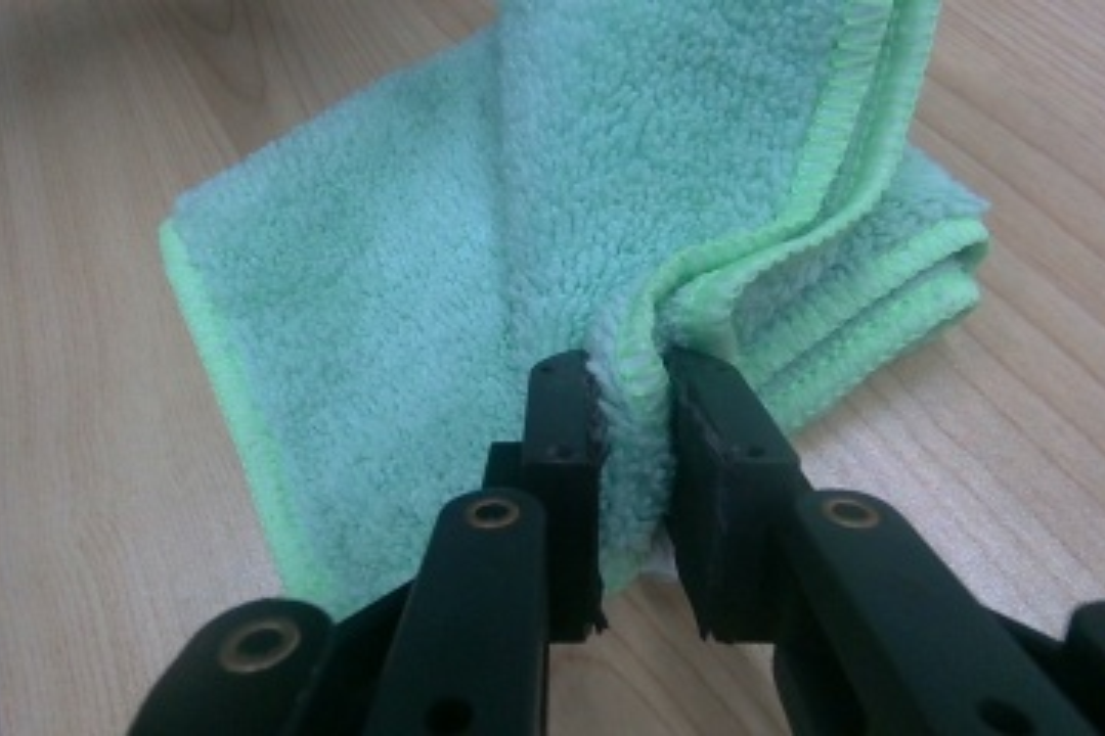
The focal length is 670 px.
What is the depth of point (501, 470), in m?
0.082
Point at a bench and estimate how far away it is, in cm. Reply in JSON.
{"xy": [56, 381], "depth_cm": 16.0}
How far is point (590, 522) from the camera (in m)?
0.076
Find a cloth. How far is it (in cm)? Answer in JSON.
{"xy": [428, 308], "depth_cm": 13.2}
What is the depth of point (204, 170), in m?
0.182
